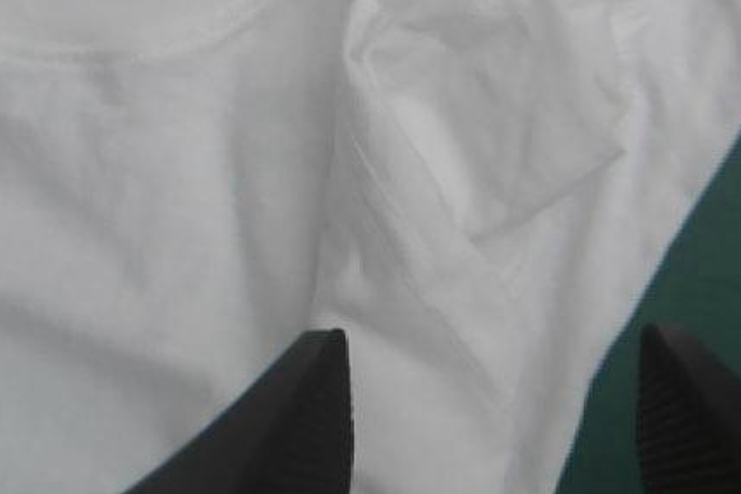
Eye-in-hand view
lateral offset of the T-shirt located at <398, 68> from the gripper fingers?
2.1 centimeters to the left
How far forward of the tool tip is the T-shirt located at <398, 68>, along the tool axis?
11.0 centimeters
